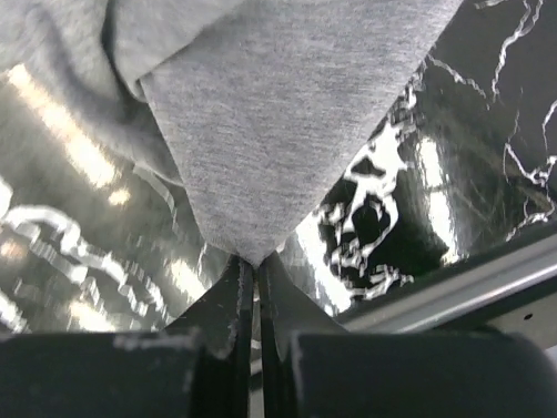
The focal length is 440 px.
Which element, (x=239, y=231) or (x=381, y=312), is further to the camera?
(x=381, y=312)

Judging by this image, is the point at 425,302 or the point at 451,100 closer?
the point at 451,100

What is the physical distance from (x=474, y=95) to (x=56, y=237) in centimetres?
18.6

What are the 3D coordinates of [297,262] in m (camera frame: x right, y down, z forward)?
(0.010, 0.027, 0.221)

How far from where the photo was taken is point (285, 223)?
0.458 feet

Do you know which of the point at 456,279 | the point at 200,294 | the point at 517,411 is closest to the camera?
the point at 517,411

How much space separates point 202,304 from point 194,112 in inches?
2.52

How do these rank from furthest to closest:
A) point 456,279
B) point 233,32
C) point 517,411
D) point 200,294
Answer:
point 456,279 > point 200,294 > point 233,32 > point 517,411

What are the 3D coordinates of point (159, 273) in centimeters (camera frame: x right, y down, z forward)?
(-5.6, 3.0, 20.3)

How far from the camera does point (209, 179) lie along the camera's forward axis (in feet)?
0.443

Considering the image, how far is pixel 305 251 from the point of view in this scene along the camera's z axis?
217mm

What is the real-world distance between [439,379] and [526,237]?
0.860 feet

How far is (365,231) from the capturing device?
21.8 centimetres

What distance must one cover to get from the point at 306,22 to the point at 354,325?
200 millimetres

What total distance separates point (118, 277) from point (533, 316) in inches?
10.11

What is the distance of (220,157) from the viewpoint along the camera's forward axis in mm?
135

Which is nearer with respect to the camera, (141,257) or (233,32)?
(233,32)

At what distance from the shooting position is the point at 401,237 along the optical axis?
227 mm

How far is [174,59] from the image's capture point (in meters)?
0.131

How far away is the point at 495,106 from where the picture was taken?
0.626 ft

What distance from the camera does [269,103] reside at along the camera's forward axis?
13.6cm

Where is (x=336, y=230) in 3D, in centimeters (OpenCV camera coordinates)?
(2.8, 1.0, 21.3)
